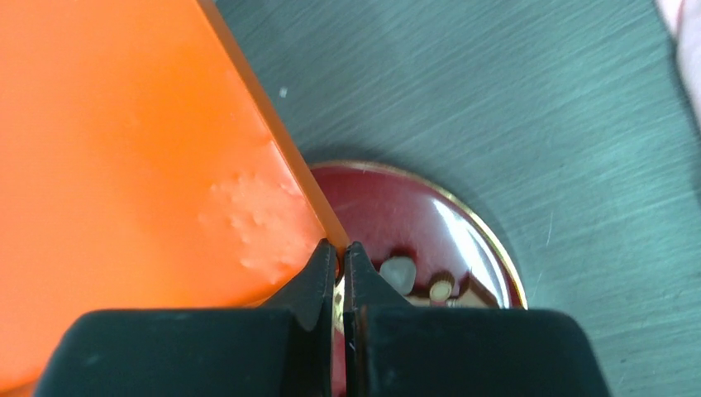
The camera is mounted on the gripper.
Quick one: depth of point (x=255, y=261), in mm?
roughly 163 mm

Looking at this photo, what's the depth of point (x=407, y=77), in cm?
roughly 29.5 cm

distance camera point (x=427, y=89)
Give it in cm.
roughly 29.3 cm

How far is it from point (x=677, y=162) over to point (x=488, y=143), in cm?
roughly 12.8 cm

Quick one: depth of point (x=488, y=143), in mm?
roughly 288 mm

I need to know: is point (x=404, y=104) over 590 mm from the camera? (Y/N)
N

